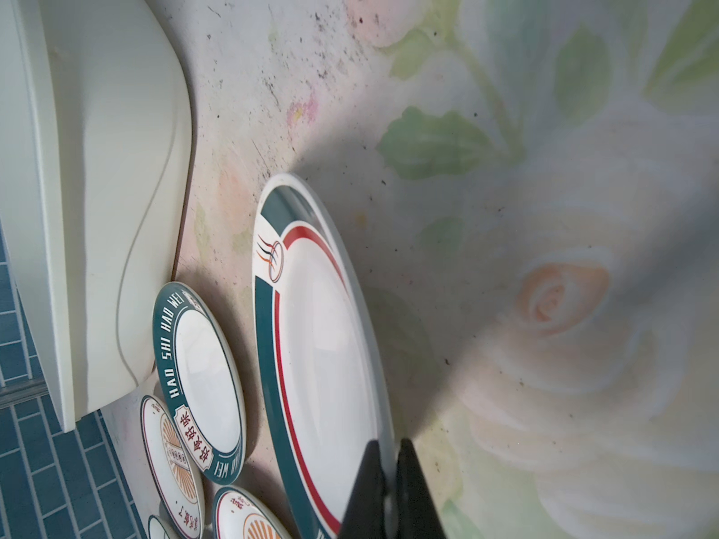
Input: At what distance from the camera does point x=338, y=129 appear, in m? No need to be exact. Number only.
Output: 0.16
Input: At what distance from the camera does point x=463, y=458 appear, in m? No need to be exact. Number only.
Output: 0.14
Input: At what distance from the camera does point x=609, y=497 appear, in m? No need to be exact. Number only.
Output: 0.10
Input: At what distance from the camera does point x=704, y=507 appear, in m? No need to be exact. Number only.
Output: 0.08
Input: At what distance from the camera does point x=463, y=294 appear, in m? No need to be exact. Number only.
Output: 0.13
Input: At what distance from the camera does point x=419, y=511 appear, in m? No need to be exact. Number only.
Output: 0.06
